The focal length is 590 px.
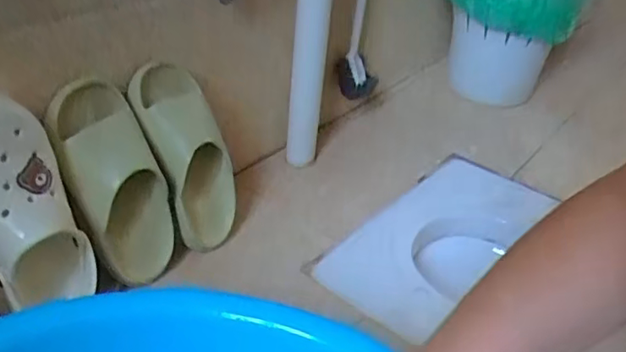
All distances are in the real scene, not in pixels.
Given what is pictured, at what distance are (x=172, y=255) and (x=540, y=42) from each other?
0.84 m

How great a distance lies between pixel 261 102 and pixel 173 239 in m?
0.29

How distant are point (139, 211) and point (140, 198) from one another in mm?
16

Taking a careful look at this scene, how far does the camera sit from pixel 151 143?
67.1 centimetres

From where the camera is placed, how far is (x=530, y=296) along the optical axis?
0.33 meters

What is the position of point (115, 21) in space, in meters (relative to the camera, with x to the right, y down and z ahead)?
(-0.222, -0.174, 0.666)

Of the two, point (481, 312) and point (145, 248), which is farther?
point (145, 248)

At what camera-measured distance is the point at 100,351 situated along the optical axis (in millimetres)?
454

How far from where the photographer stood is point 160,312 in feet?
1.50

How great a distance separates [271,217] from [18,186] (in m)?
0.38

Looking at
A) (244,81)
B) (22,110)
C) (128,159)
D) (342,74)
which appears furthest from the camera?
(342,74)

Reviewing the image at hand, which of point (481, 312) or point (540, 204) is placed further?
point (540, 204)

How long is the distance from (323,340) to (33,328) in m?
0.22

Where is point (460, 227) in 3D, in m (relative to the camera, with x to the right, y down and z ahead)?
(0.232, 0.080, 0.929)

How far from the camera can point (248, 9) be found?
757 mm

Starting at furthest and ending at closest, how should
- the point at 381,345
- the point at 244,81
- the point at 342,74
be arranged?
1. the point at 342,74
2. the point at 244,81
3. the point at 381,345

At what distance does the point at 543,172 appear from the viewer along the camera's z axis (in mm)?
1207

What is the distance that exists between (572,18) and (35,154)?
3.451 feet

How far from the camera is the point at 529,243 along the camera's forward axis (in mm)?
354

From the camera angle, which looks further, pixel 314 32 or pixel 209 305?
pixel 314 32

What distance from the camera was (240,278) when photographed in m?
0.78

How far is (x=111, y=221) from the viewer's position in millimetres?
640

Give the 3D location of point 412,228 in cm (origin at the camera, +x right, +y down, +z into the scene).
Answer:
(14.9, 7.9, 88.5)
